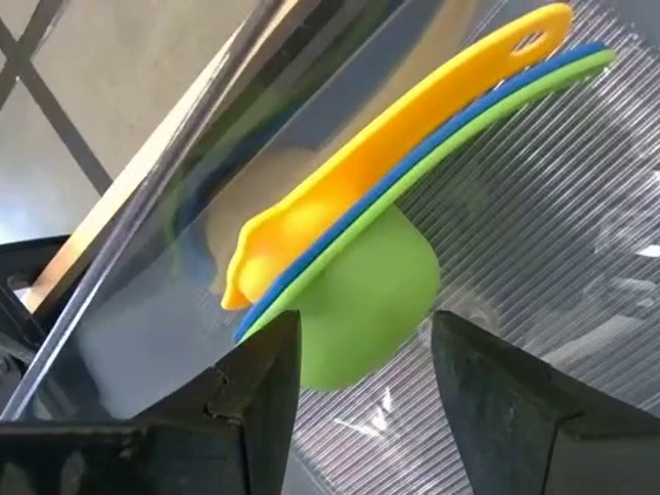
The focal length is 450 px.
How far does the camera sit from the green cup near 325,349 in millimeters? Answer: Around 126 millimetres.
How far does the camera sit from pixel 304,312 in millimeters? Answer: Around 120 millimetres.
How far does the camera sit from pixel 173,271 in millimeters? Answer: Around 213 millimetres.
